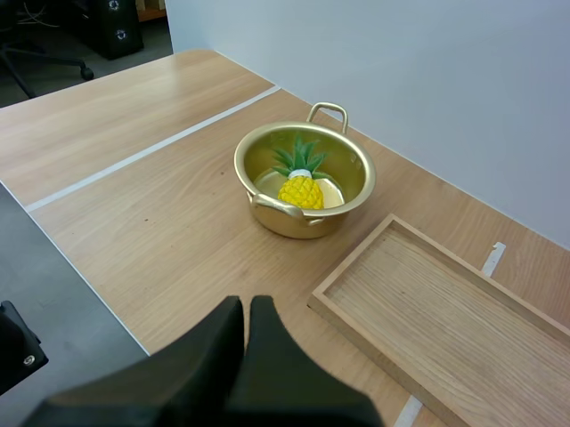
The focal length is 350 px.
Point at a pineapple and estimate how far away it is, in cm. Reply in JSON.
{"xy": [301, 191], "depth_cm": 38.8}
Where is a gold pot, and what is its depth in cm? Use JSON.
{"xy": [347, 164], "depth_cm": 44.6}
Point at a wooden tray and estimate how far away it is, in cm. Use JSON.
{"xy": [484, 359], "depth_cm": 33.3}
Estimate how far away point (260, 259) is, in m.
0.390
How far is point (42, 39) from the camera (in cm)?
196.4
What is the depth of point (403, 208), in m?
0.470
